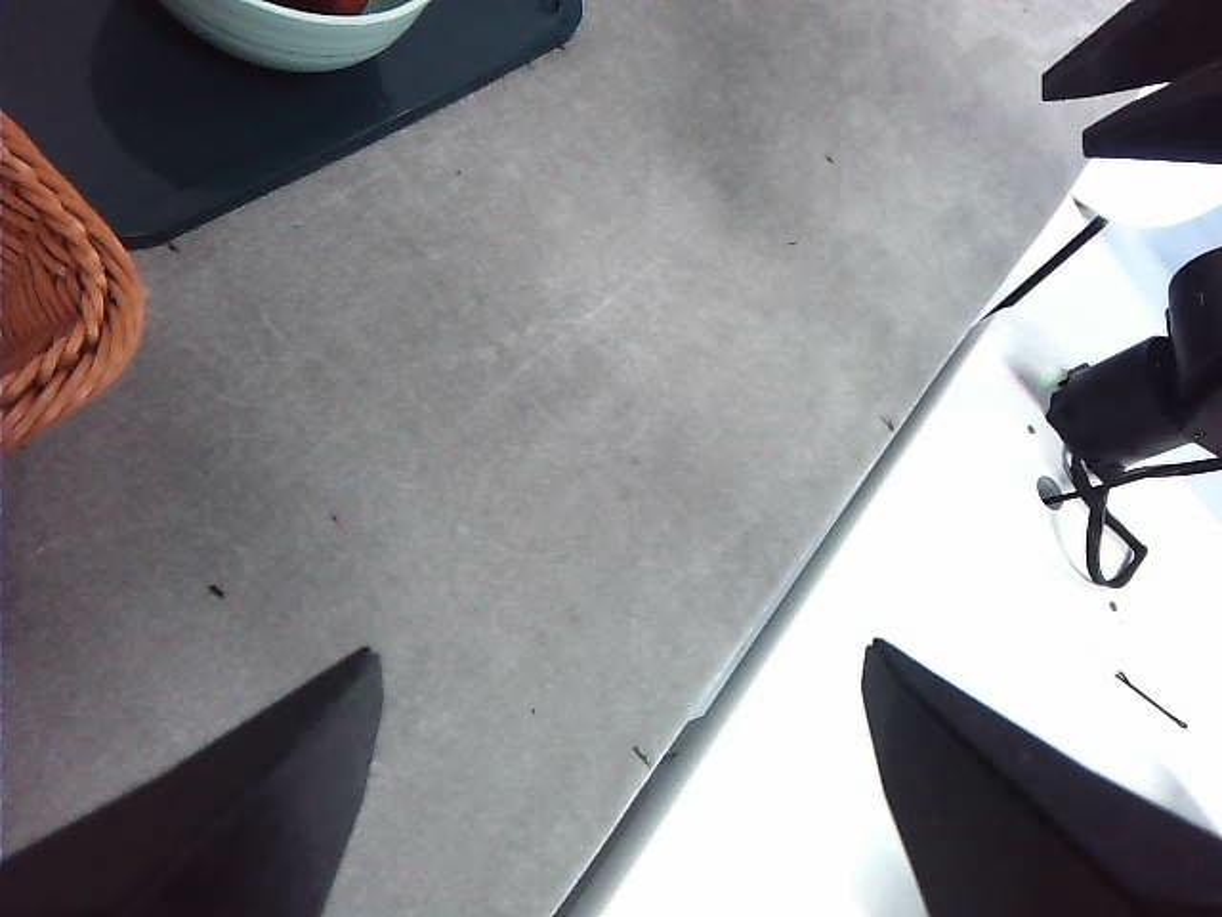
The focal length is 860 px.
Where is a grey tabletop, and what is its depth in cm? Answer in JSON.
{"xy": [554, 442], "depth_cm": 34.8}
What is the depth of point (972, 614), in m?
0.42
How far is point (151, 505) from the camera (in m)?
0.27
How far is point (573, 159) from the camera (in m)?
0.40
